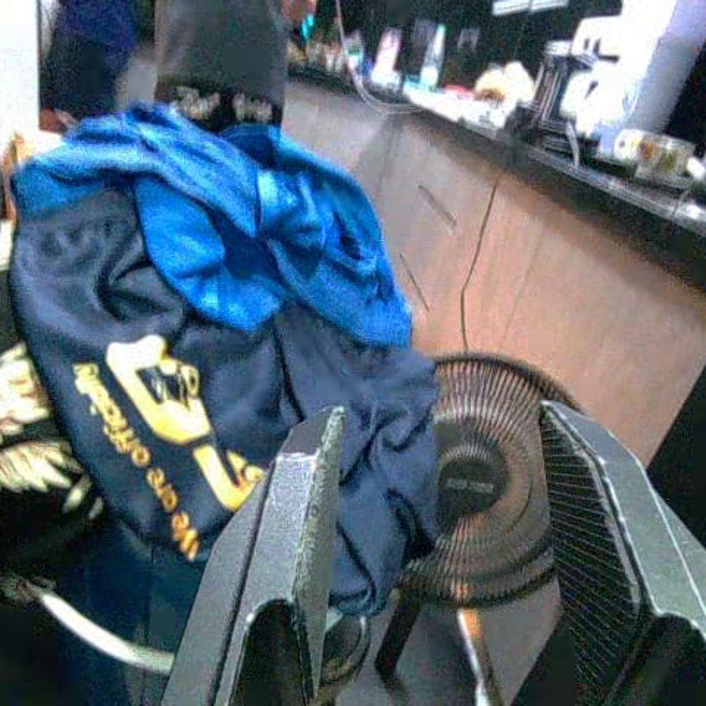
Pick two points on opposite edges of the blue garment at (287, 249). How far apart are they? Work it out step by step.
Real size ≈ 29.6 cm
Opposite edges: (75, 130), (410, 318)
Apparent size = √((410 − 75)² + (318 − 130)²) = 384 px
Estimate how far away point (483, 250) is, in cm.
119.2
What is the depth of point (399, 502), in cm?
32.9
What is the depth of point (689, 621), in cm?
6.5
